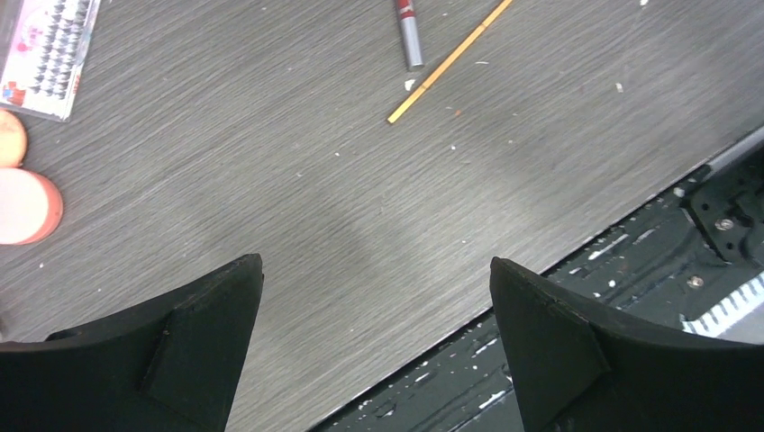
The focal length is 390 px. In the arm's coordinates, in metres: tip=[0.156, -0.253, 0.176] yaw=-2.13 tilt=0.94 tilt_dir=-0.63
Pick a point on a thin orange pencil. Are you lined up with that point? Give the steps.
Thin orange pencil: at (447, 62)
Going straight down, the gripper lands at: (357, 254)
Gap right in the picture ≈ 0.071 m
Gap up in the picture ≈ 0.156 m
Picture right, in the arm's axes = (cos(yaw), sin(yaw)) = (cos(-2.13), sin(-2.13)) = (-0.531, -0.848)
Picture up, in the arm's axes = (-sin(yaw), cos(yaw)) = (0.848, -0.531)
Move = gap right · picture right + gap up · picture up = 0.071 · (-0.531, -0.848) + 0.156 · (0.848, -0.531) = (0.095, -0.143) m
Goal = tip + move = (0.156, -0.253) + (0.095, -0.143) = (0.251, -0.396) m
Length of the move = √(0.095² + (-0.143)²) = 0.172 m
Lined up (within 0.02 m)? 0.172 ≥ 0.02, so no
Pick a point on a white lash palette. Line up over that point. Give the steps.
White lash palette: at (50, 53)
Going straight down, the gripper lands at: (357, 254)
Gap right in the picture ≈ -0.235 m
Gap up in the picture ≈ 0.151 m
Picture right, in the arm's axes = (cos(yaw), sin(yaw)) = (cos(-2.13), sin(-2.13)) = (-0.531, -0.848)
Picture up, in the arm's axes = (-sin(yaw), cos(yaw)) = (0.848, -0.531)
Move = gap right · picture right + gap up · picture up = -0.235 · (-0.531, -0.848) + 0.151 · (0.848, -0.531) = (0.253, 0.119) m
Goal = tip + move = (0.156, -0.253) + (0.253, 0.119) = (0.409, -0.134) m
Length of the move = √(0.253² + 0.119²) = 0.280 m
Lined up before moving (within 0.02 m)? 0.280 ≥ 0.02, so no
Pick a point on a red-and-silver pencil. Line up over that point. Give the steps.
Red-and-silver pencil: at (409, 36)
Going straight down, the gripper lands at: (357, 254)
Gap right in the picture ≈ 0.039 m
Gap up in the picture ≈ 0.173 m
Picture right, in the arm's axes = (cos(yaw), sin(yaw)) = (cos(-2.13), sin(-2.13)) = (-0.531, -0.848)
Picture up, in the arm's axes = (-sin(yaw), cos(yaw)) = (0.848, -0.531)
Move = gap right · picture right + gap up · picture up = 0.039 · (-0.531, -0.848) + 0.173 · (0.848, -0.531) = (0.126, -0.125) m
Goal = tip + move = (0.156, -0.253) + (0.126, -0.125) = (0.282, -0.378) m
Length of the move = √(0.126² + (-0.125)²) = 0.177 m
Lined up before moving (within 0.02 m)? 0.177 ≥ 0.02, so no
